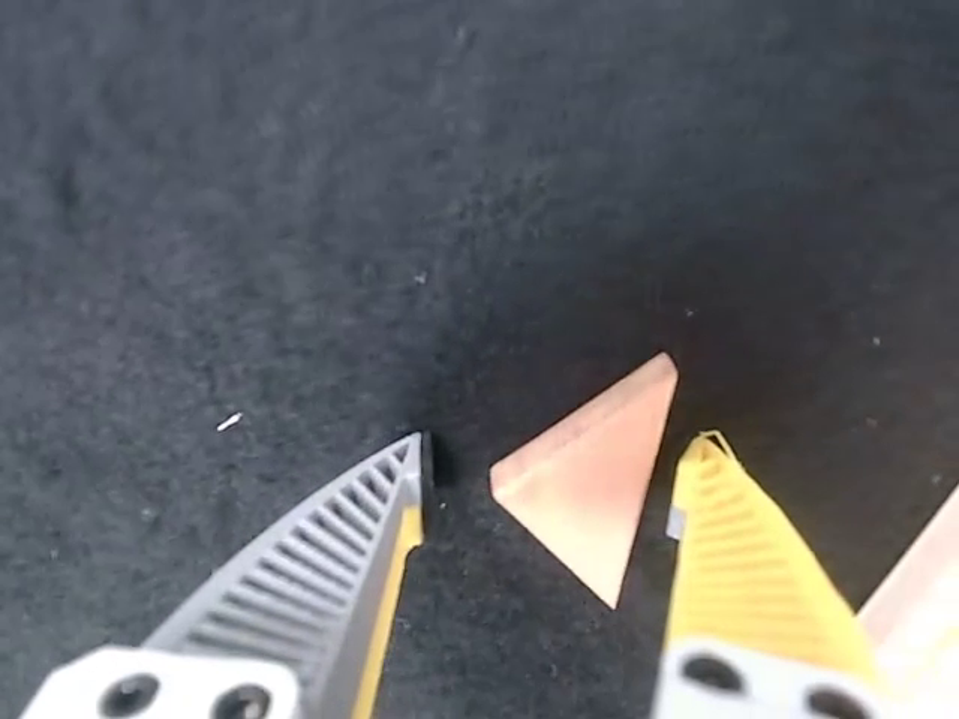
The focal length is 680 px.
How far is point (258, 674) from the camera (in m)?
0.071
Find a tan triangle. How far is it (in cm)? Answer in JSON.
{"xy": [588, 477], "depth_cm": 11.1}
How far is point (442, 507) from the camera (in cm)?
11.6
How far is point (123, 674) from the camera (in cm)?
7.1
